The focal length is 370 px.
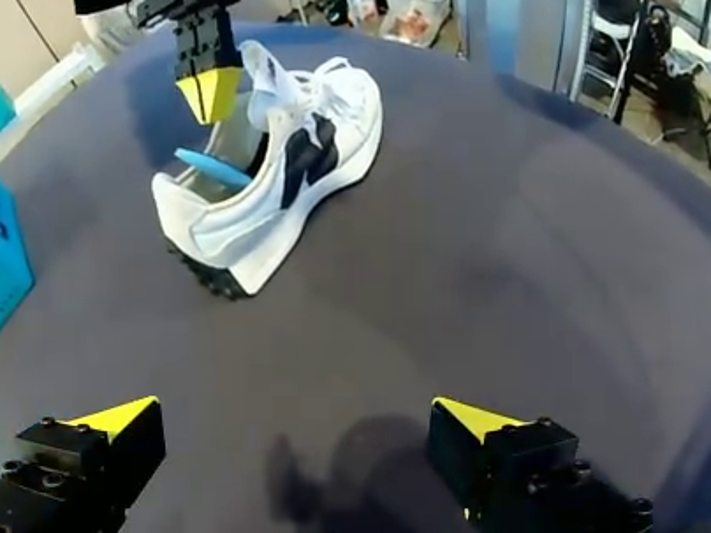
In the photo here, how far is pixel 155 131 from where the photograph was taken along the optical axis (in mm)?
492

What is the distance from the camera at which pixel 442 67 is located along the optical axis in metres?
0.46

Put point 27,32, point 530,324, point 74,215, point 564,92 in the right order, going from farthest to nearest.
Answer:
1. point 27,32
2. point 564,92
3. point 74,215
4. point 530,324

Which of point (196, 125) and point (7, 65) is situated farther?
point (7, 65)

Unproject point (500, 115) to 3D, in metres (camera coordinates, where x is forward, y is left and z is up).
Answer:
(0.395, -0.178, 0.177)

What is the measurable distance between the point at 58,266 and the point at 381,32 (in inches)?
86.59

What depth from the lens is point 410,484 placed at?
222 millimetres

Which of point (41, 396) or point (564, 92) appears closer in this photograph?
point (41, 396)

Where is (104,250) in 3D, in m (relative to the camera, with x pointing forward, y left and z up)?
(0.373, 0.298, 0.019)

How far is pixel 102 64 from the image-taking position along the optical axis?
3.982 feet

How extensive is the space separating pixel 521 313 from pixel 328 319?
15.6 centimetres

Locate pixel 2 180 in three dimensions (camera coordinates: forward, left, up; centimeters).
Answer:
(56.5, 82.1, 20.9)

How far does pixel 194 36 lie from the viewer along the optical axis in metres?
0.20

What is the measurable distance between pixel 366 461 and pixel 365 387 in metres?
0.06

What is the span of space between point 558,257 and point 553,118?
0.661 feet

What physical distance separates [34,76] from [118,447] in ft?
7.75

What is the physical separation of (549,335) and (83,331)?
17.56 inches

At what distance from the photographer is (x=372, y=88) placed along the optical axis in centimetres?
36.8

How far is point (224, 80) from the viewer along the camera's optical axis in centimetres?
20.7

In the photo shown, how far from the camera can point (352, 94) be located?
34.0 cm

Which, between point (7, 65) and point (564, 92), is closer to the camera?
point (564, 92)

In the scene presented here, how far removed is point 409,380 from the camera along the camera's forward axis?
0.26 m

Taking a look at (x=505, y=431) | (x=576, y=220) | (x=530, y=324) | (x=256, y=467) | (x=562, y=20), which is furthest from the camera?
(x=562, y=20)
